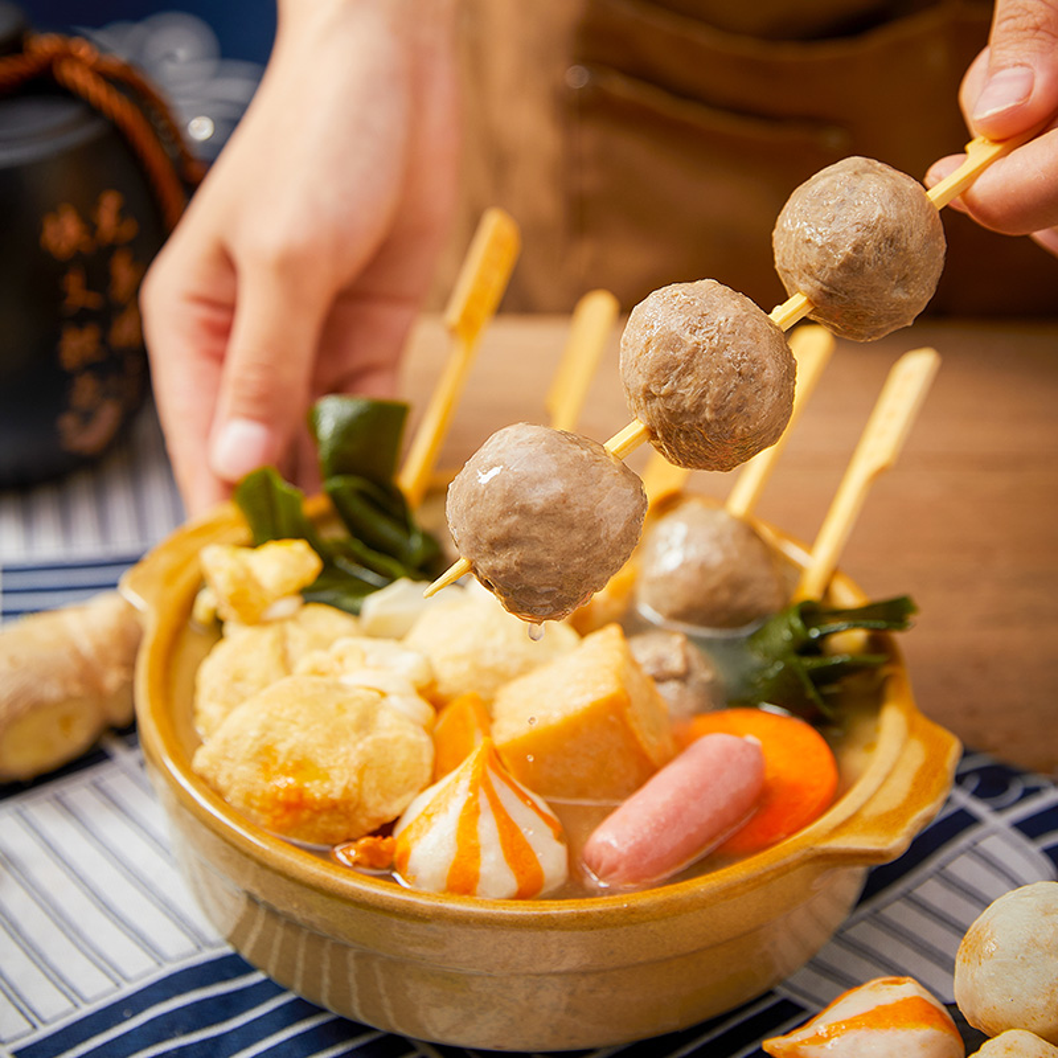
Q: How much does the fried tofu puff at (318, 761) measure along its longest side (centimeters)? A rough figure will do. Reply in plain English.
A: In real life, the fried tofu puff at (318, 761) is about 5 centimeters long.
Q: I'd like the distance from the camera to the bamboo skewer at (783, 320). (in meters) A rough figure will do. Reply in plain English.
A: From the viewpoint of this photo, the bamboo skewer at (783, 320) is 0.31 meters away.
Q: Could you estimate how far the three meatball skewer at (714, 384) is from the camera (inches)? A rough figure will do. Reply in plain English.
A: The z-distance from the camera to the three meatball skewer at (714, 384) is 11 inches.
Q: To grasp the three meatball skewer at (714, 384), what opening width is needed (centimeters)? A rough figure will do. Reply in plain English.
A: Edge to edge, the three meatball skewer at (714, 384) spans 3 centimeters.
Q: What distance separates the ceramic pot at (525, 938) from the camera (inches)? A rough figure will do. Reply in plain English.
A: From where the picture was taken, the ceramic pot at (525, 938) is about 12 inches away.
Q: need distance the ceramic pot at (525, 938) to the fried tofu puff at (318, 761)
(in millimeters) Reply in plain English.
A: A string stretched from the ceramic pot at (525, 938) to the fried tofu puff at (318, 761) would measure 60 millimeters.
